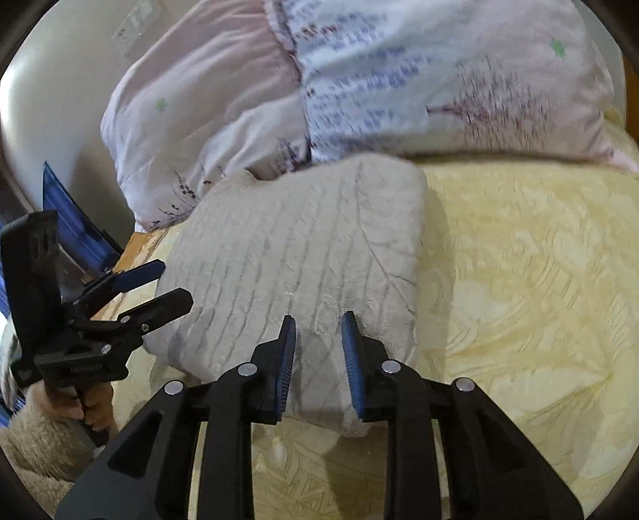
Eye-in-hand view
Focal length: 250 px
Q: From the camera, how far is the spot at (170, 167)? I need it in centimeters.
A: About 33.7cm
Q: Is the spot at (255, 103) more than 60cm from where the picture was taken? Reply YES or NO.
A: NO
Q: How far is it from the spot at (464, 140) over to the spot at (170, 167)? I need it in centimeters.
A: About 42.1cm
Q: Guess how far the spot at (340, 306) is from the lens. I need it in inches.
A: About 4.6in
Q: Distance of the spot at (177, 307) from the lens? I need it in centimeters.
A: About 13.8cm
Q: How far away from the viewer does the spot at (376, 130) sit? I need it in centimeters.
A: About 21.7cm
